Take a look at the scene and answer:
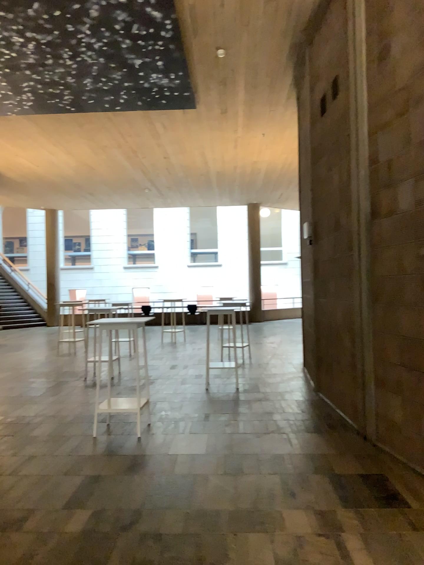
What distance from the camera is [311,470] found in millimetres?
3820

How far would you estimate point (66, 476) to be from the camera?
3.78 m

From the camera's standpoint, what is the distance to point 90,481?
12.1ft

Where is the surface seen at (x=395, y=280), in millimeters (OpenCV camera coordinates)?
(1516, -5, 3930)

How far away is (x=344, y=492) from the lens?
3412 millimetres

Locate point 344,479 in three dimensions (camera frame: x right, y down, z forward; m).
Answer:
(1.02, 1.53, 3.65)

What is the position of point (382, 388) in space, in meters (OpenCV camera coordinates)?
(1.50, 0.96, 4.21)

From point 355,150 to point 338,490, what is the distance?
3074mm

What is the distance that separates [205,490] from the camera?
11.4ft

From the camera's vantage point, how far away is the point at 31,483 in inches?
145

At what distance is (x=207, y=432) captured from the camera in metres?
4.72

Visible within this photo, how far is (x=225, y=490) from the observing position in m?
3.46

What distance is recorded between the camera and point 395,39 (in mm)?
3916

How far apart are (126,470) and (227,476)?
2.78 feet
